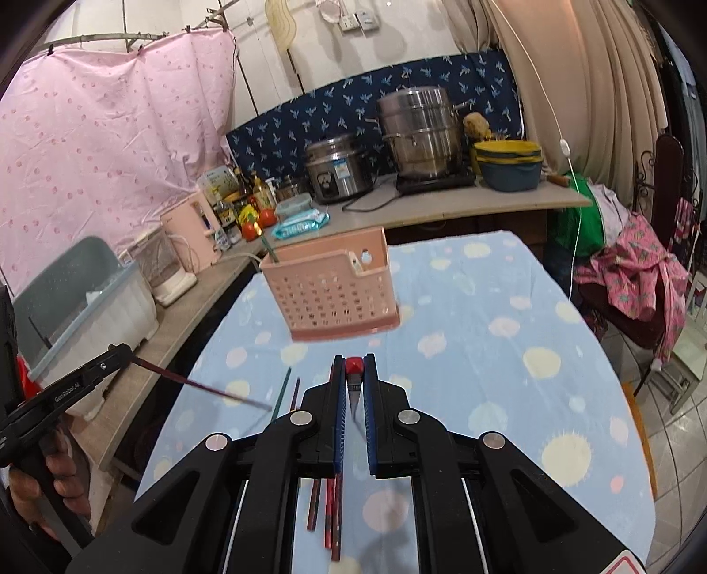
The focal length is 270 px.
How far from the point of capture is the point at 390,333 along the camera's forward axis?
41.5 cm

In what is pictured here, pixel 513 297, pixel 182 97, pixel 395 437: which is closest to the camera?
pixel 395 437

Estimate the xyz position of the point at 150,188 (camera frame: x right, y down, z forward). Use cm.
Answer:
(-77.2, -40.8, 75.7)

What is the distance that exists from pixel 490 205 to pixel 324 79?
1.041 meters

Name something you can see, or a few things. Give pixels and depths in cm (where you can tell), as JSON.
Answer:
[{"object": "pink basket", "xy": [329, 289], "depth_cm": 39.4}, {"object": "bright-red chopstick", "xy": [354, 365]}]

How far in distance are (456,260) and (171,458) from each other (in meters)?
0.636

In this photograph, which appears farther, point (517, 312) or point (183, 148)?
point (183, 148)

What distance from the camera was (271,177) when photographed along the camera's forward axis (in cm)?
134.3

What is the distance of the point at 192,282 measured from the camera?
0.719 m

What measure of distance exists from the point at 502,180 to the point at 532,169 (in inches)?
4.25

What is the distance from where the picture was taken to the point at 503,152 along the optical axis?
631 mm

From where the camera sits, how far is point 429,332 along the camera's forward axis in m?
0.393

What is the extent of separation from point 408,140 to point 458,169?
0.213 metres

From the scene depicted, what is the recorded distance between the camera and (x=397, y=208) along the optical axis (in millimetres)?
817

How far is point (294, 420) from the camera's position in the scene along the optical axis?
0.237 feet

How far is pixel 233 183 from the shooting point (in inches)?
49.62

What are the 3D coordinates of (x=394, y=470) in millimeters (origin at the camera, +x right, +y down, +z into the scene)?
(10, 47, 62)

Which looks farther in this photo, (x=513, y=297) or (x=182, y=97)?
(x=182, y=97)
